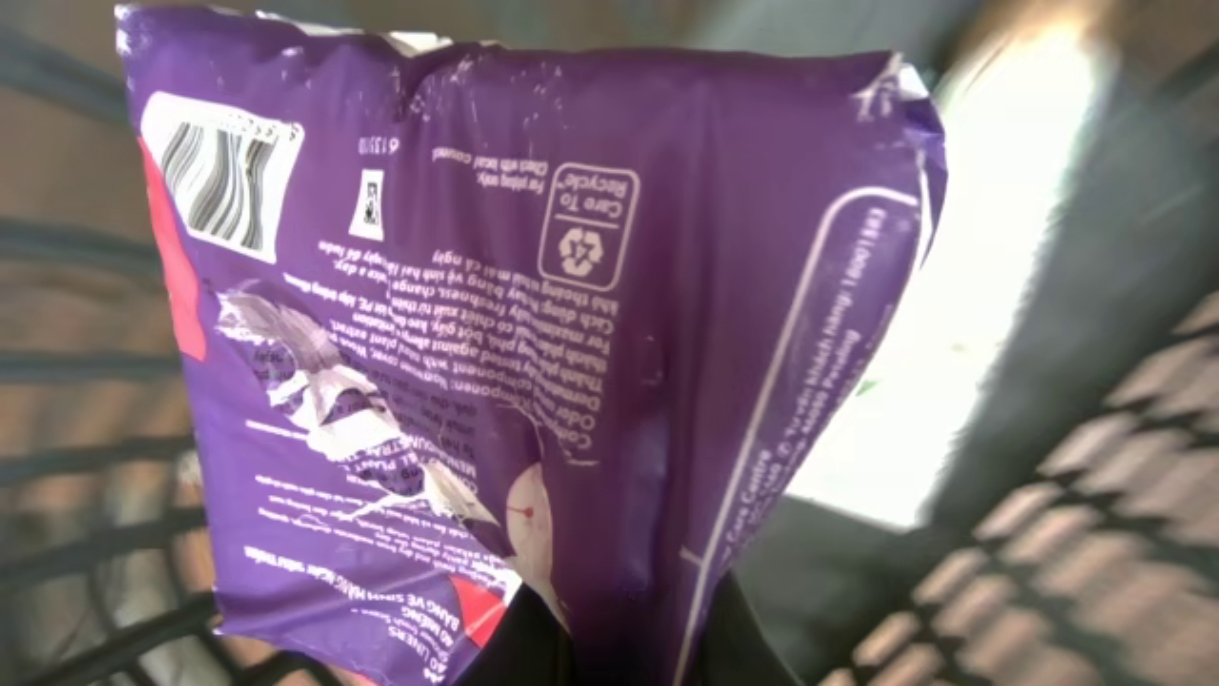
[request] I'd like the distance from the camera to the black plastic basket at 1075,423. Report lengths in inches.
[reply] 9.6 inches
